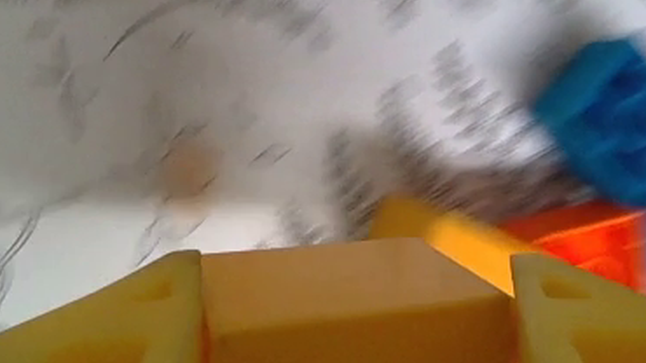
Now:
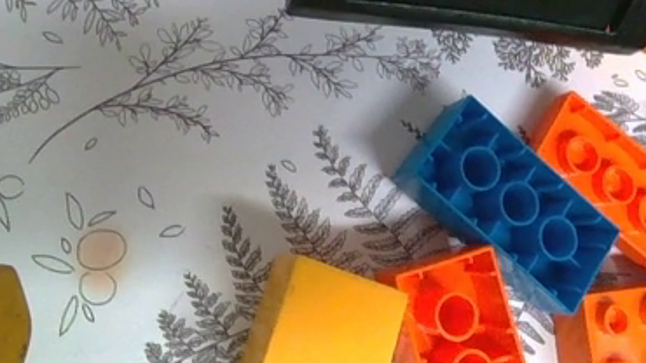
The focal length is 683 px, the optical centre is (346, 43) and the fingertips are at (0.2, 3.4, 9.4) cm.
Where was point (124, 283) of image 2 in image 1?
[213, 210]
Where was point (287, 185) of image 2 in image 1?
[403, 114]
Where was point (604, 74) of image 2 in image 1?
out of view
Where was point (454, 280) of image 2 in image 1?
[603, 245]
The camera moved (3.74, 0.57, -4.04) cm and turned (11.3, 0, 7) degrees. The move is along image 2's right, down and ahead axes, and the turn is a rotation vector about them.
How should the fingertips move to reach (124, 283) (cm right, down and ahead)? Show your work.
In image 1: (213, 210)
Lens distortion: small
Without the rotation = (213, 210) rotated by (-11.3, 0, -7) degrees = (235, 378)
Shift in x = 235 - 124 = 111 px
Pixels from centre = 235 - 346 = -111 px
Depth = (focal length * move right - pixels from centre * move ahead) / shift = (683 * 3.74 - (-111) * (-4.04)) / 111 = (2554.42 - 448.44) / 111 = 2105.98 / 111 = 19.0 cm
Right of the camera = (x - centre x) * depth / focal length = (124 - 346) * 19.0 / 683 = -6.2 cm
Down from the camera = (y - centre y) * depth / focal length = (283 - 43) * 19.0 / 683 = 6.7 cm
Offset = (right, down, depth) - fingertips = (-6.2, 6.7, 19.0) - (0.2, 3.4, 9.4) = (-6.4, 3.3, 9.6) cm
If I closed now, would that point be between the fingertips? no
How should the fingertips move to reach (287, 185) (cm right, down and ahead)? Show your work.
In image 1: (403, 114)
Lens distortion: small
Without the rotation = (403, 114) rotated by (-11.3, 0, -7) degrees = (422, 247)
Shift in x = 422 - 287 = 135 px
Pixels from centre = 422 - 346 = 76 px
Depth = (focal length * move right - pixels from centre * move ahead) / shift = (683 * 3.74 - 76 * (-4.04)) / 135 = (2554.42 - (-307.04)) / 135 = 2861.46 / 135 = 21.2 cm
Right of the camera = (x - centre x) * depth / focal length = (287 - 346) * 21.2 / 683 = -1.8 cm
Down from the camera = (y - centre y) * depth / focal length = (185 - 43) * 21.2 / 683 = 4.4 cm
Offset = (right, down, depth) - fingertips = (-1.8, 4.4, 21.2) - (0.2, 3.4, 9.4) = (-2.0, 1.0, 11.8) cm
If I closed now, would that point be between the fingertips? no
